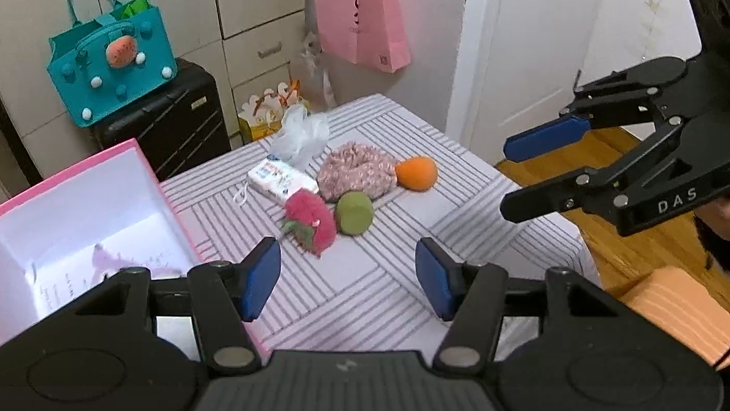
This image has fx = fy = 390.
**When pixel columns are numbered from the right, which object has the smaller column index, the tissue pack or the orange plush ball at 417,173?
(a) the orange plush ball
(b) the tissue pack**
a

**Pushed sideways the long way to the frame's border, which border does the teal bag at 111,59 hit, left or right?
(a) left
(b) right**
b

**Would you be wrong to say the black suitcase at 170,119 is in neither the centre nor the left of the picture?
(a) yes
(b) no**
a

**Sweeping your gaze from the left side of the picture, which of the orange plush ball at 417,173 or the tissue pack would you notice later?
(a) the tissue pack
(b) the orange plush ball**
b

